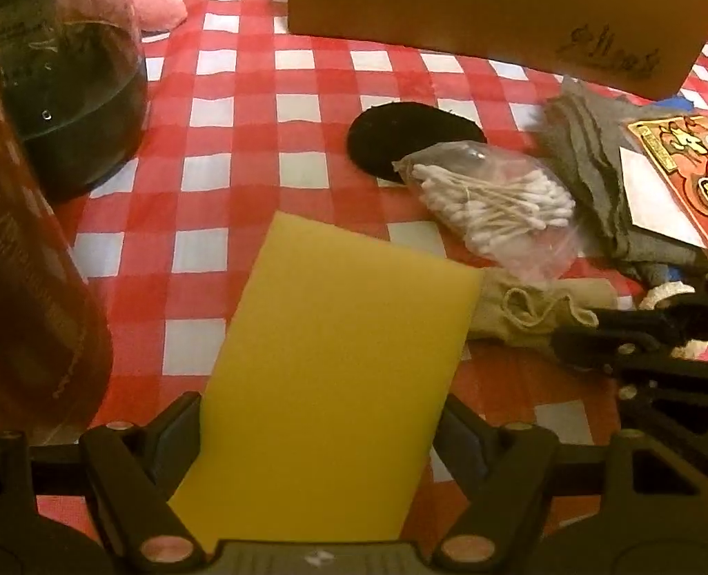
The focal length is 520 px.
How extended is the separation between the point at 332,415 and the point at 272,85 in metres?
0.253

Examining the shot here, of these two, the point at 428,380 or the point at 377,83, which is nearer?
the point at 428,380

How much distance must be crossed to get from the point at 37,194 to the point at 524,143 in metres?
0.289

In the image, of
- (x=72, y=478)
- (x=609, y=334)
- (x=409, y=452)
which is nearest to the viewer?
(x=72, y=478)

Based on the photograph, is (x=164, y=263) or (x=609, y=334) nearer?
(x=609, y=334)

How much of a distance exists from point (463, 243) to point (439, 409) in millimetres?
141

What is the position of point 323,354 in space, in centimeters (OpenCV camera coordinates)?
(-0.9, 1.9, 14.6)

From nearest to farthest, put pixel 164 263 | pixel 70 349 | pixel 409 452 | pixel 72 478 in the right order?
pixel 72 478 < pixel 409 452 < pixel 70 349 < pixel 164 263

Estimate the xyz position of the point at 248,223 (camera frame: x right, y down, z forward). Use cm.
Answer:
(-5.5, -3.4, 26.2)

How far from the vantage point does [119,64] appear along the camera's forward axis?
9.14 inches

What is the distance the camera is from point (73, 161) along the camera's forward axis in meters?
0.234

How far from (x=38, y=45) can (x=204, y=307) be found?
14.7 centimetres

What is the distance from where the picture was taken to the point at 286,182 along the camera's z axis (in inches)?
11.01

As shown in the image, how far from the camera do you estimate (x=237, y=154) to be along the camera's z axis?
0.287 metres

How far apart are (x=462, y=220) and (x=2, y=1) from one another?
0.794ft

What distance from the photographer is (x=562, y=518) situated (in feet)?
0.627

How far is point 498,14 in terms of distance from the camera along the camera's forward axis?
12.97 inches

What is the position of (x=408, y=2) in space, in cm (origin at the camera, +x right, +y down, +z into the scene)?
(4.2, -20.4, 32.9)

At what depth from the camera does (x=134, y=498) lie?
7.1cm

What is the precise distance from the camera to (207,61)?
1.084 feet

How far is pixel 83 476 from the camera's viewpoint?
8.6cm

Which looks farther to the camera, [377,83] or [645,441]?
[377,83]

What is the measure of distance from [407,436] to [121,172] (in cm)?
22.7
